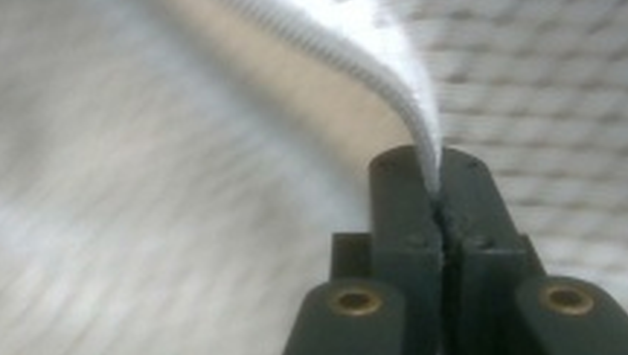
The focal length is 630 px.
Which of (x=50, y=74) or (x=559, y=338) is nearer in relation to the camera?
(x=559, y=338)

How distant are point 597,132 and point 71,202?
11.3cm

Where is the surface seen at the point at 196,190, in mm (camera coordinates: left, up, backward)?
(27, -3, -148)

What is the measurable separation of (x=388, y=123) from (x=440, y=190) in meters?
0.044

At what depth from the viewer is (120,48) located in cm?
15.1

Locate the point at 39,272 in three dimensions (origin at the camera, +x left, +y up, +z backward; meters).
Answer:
(0.061, -0.021, -0.146)

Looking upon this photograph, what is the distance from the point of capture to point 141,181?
0.479 ft

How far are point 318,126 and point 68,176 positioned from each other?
5.6 centimetres

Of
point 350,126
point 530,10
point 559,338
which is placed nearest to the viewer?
point 559,338

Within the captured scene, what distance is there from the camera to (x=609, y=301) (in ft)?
0.224

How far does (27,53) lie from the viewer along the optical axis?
151 millimetres

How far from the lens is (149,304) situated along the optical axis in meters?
0.145

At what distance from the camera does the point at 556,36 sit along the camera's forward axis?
12.1 centimetres

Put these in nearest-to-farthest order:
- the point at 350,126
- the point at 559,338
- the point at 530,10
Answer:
the point at 559,338 < the point at 530,10 < the point at 350,126

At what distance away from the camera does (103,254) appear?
14.2 cm

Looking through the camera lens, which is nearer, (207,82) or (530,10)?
(530,10)

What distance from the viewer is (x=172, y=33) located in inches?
5.86

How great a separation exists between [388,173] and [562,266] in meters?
0.064

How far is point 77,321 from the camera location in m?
0.144

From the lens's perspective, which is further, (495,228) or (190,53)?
(190,53)

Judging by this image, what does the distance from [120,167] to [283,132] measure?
0.037 meters

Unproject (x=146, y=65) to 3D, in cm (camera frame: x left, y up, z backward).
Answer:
(3.9, 2.6, -15.1)
